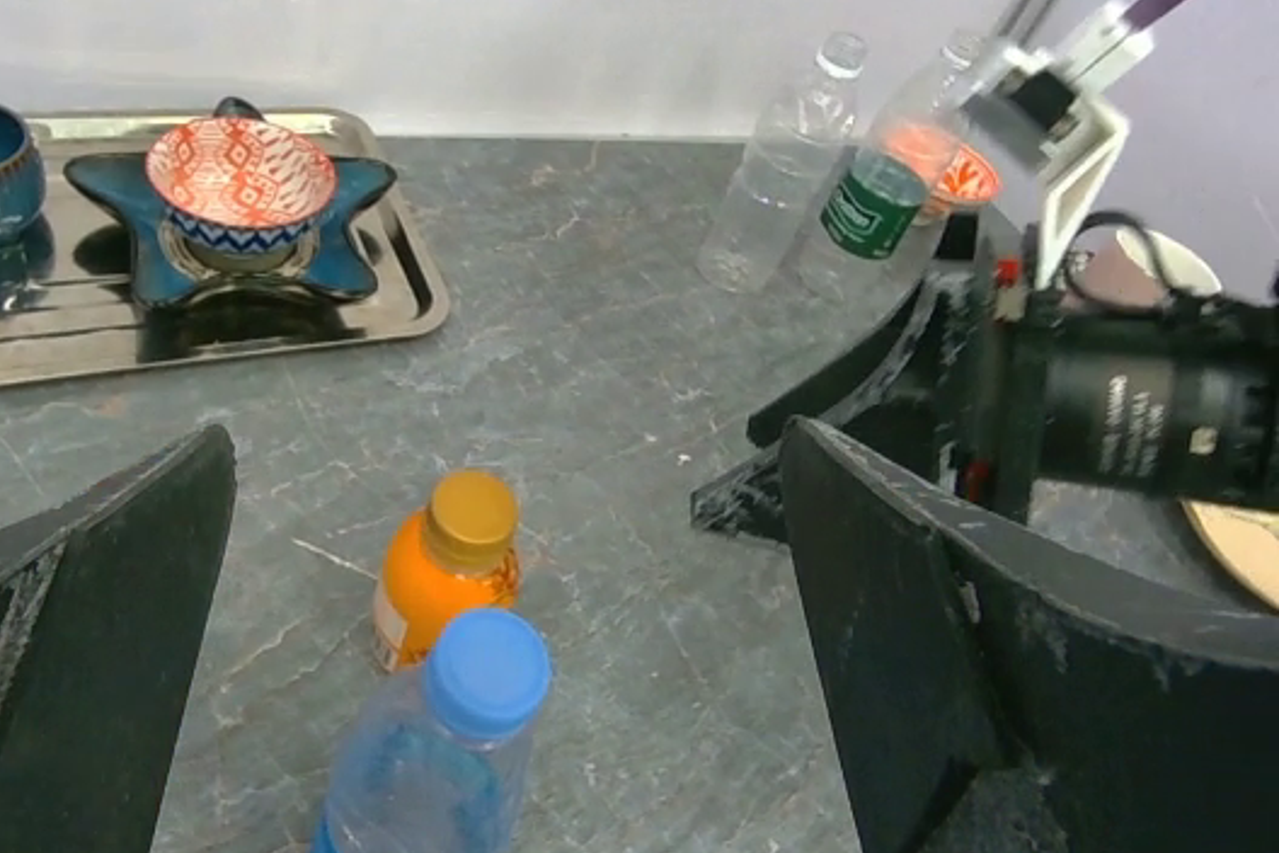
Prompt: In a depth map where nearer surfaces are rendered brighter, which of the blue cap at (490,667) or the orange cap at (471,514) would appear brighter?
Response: The blue cap

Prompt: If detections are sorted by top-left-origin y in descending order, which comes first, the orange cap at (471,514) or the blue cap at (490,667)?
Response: The blue cap

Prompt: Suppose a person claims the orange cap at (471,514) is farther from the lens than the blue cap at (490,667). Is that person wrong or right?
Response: Right

